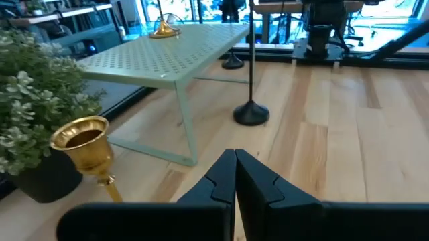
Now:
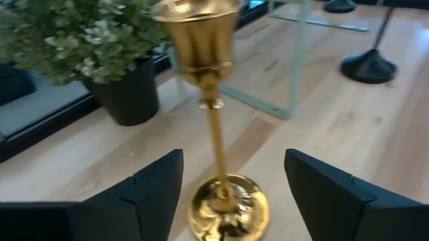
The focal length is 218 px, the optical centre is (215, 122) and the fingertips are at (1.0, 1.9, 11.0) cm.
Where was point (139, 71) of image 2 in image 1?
[55, 155]
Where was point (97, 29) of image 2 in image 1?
[10, 135]
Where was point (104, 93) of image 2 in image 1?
[23, 180]
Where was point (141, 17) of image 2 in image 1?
[52, 114]
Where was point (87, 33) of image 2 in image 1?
[1, 139]
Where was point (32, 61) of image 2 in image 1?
out of view
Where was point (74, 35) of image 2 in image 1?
out of view
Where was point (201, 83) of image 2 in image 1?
[95, 171]
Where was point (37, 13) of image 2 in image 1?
out of view
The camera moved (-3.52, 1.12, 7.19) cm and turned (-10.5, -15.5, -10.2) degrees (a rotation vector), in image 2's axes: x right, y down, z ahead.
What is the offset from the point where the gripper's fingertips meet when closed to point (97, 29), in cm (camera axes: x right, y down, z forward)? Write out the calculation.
Same point in image 1: (10, 135)
Lens distortion: small
Corrected for the turn = (10, 135) rotated by (10.5, 15.5, 10.2) degrees = (102, 70)
Parallax in y = 70 - 29 = 41 px
Pixels from centre = 70 - 122 = -52 px
Depth = (focal length * move down - pixels from centre * move ahead) / parallax = (218 * 1.12 - (-52) * 7.19) / 41 = (244.16 - (-373.88)) / 41 = 618.04 / 41 = 15.1 cm
Right of the camera = (x - centre x) * depth / focal length = (97 - 215) * 15.1 / 218 = -8.2 cm
Down from the camera = (y - centre y) * depth / focal length = (29 - 122) * 15.1 / 218 = -6.4 cm
From the fingertips = (right, down, depth) - fingertips = (-8.2, -6.4, 15.1) - (1.0, 1.9, 11.0) = (-9.2, -8.3, 4.1) cm
Would the fingertips close on that exact spot? no
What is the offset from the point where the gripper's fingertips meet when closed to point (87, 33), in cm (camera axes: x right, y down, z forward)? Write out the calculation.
Same point in image 1: (1, 139)
Lens distortion: small
Corrected for the turn = (1, 139) rotated by (10.5, 15.5, 10.2) degrees = (95, 72)
Parallax in y = 72 - 33 = 39 px
Pixels from centre = 72 - 122 = -50 px
Depth = (focal length * move down - pixels from centre * move ahead) / parallax = (218 * 1.12 - (-50) * 7.19) / 39 = (244.16 - (-359.5)) / 39 = 603.66 / 39 = 15.5 cm
Right of the camera ~ -9.3 cm
Down from the camera ~ -6.4 cm
From the fingertips = (right, down, depth) - fingertips = (-9.3, -6.4, 15.5) - (1.0, 1.9, 11.0) = (-10.3, -8.3, 4.5) cm
Would the fingertips close on that exact spot? no
